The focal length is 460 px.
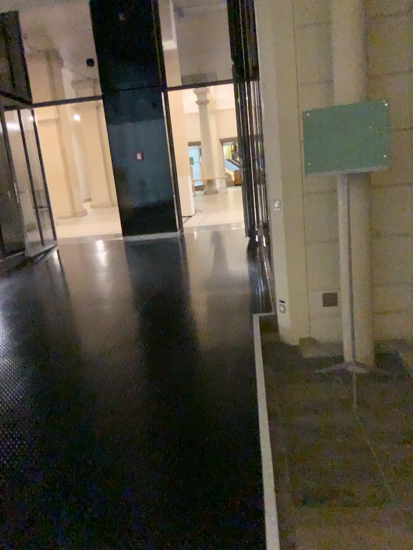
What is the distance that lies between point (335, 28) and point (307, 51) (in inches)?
19.8

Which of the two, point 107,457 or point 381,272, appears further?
point 381,272

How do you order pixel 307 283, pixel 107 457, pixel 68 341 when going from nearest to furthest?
1. pixel 107 457
2. pixel 307 283
3. pixel 68 341

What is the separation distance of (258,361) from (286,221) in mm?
1228

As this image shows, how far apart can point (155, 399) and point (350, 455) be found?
1256mm

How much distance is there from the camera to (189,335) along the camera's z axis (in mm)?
3928

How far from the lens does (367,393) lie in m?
2.98

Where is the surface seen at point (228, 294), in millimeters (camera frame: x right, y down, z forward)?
(215, 218, 4758)

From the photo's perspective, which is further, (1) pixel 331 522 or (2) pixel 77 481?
(2) pixel 77 481

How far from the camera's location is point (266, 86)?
3.47 m

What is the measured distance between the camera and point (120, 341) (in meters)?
3.95

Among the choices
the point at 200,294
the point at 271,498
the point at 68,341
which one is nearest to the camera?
the point at 271,498

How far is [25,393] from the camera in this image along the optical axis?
3.29m

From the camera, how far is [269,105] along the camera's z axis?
3.52 metres

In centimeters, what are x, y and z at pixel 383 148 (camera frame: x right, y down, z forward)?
(104, -75, 272)

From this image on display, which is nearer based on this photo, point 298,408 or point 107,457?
point 107,457

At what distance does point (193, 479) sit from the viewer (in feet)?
7.33

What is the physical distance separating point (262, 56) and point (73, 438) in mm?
2973

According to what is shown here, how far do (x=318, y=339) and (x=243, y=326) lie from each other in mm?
642

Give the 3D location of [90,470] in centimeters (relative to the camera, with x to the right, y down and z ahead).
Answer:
(-61, 102, 237)

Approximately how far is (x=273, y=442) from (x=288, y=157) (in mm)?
2119

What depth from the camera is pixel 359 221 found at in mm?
3131

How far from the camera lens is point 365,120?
2.73 meters
